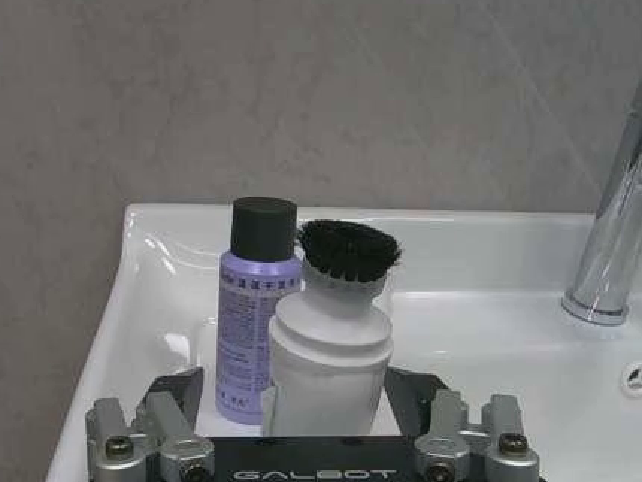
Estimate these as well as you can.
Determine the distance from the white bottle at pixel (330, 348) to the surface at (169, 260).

29.7 cm

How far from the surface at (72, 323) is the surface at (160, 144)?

17.7 cm

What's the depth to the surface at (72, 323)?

49.1 cm

